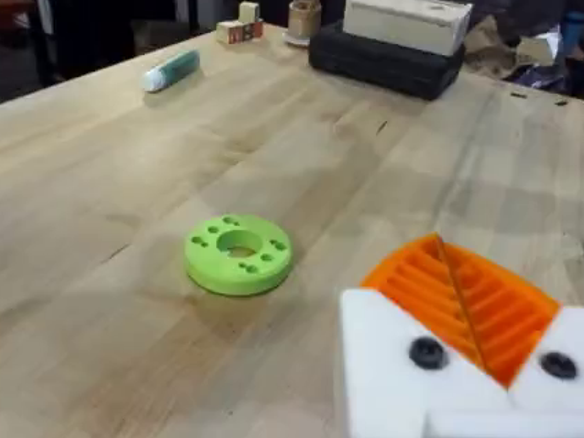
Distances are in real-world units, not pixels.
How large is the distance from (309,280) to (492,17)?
4.885 feet

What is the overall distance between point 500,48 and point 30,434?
1.58 m

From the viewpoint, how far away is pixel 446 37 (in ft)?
2.52

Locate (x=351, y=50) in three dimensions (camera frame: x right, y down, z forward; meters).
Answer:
(0.097, -0.269, 0.805)

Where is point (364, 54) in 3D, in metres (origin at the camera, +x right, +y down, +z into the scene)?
(0.116, -0.261, 0.800)

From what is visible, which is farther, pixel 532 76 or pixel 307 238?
pixel 532 76

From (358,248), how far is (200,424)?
0.22 m

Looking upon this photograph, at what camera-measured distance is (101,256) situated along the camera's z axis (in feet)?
1.39

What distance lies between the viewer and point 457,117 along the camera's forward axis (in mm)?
742

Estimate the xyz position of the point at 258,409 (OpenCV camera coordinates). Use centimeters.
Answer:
(-2.1, 12.0, 31.5)

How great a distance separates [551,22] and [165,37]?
169.6cm

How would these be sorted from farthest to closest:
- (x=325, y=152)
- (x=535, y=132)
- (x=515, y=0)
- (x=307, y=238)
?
1. (x=515, y=0)
2. (x=535, y=132)
3. (x=325, y=152)
4. (x=307, y=238)

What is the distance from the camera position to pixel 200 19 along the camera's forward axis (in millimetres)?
3044

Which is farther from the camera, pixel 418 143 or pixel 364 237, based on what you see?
pixel 418 143

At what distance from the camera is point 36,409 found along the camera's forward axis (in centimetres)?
30.5

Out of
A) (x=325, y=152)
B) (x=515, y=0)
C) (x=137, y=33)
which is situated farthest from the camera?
(x=137, y=33)

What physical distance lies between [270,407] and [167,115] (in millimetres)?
454

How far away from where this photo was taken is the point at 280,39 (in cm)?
98.8

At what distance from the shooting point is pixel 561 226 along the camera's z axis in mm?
518

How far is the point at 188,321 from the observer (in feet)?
1.22

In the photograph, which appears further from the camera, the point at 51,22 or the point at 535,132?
the point at 51,22

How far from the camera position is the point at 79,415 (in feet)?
1.00

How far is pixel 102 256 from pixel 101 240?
0.95 inches
